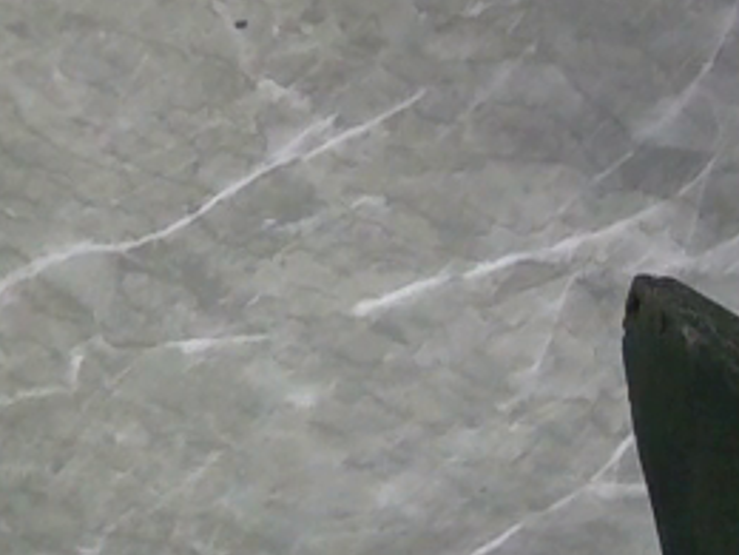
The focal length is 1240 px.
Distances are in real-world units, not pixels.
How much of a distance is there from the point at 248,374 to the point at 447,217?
0.06 m

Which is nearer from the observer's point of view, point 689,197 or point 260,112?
point 260,112

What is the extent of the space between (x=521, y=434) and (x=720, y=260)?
0.224 feet

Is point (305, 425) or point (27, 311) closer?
point (27, 311)

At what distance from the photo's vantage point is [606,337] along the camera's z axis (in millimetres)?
326

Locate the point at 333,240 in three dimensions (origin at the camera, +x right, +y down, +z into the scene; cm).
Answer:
(-0.9, -0.9, 30.4)

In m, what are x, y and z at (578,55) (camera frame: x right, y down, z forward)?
(0.050, -0.054, 0.296)

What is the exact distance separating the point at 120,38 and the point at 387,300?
3.65 inches

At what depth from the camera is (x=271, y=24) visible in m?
0.28

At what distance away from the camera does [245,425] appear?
1.045ft

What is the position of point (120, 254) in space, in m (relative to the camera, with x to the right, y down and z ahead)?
(-0.060, -0.006, 0.296)

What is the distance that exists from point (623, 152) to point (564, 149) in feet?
0.05

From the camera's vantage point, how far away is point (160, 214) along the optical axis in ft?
0.96

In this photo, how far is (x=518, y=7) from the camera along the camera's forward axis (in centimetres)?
29.0

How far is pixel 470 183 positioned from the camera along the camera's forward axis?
0.30 meters

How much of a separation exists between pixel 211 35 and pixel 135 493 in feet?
0.39

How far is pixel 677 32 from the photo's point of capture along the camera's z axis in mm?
298

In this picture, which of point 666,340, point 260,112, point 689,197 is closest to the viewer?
point 666,340

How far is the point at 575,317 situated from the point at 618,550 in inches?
2.82

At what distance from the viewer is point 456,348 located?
32.0 cm

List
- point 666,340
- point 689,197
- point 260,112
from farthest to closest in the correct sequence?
1. point 689,197
2. point 260,112
3. point 666,340

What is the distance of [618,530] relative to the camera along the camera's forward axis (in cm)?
34.9
